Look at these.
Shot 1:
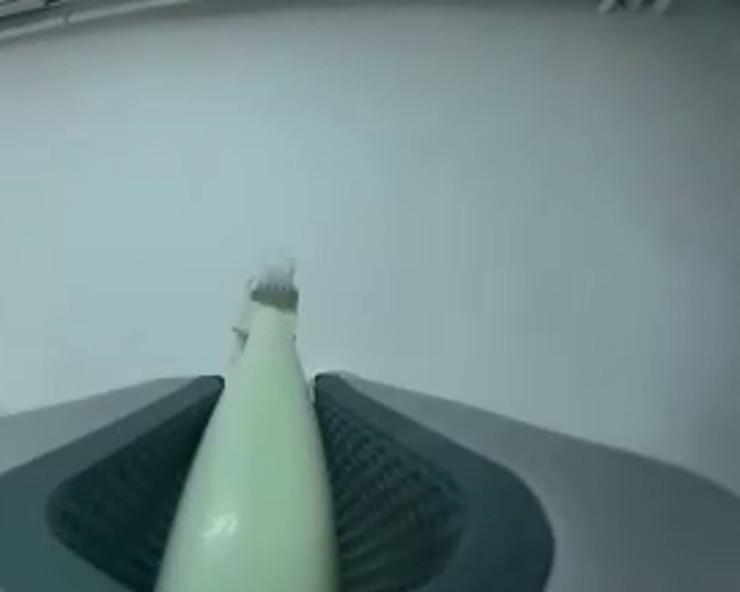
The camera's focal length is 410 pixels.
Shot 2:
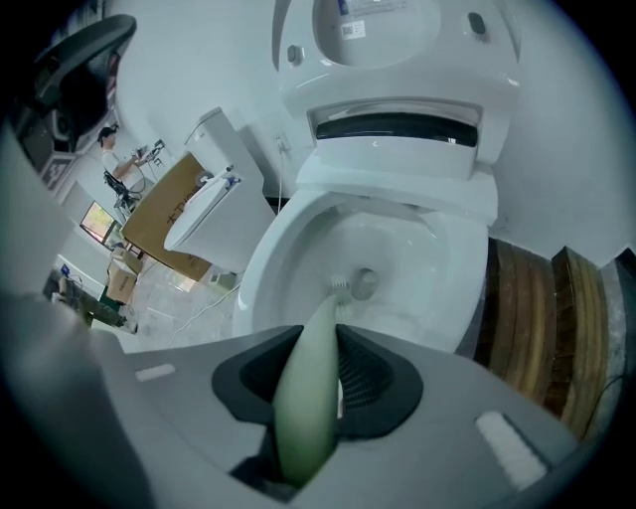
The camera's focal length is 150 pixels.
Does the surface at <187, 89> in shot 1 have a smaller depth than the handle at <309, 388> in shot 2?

No.

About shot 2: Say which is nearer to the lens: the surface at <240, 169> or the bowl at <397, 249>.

The bowl at <397, 249>.

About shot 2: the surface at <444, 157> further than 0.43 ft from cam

Yes.

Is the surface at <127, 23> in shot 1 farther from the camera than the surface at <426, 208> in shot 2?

Yes.

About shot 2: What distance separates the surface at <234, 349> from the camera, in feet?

Roughly 0.2 ft.

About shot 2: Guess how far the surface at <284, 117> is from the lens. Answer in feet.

Roughly 1.5 ft.

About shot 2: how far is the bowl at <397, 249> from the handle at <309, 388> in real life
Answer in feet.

Roughly 1.2 ft.

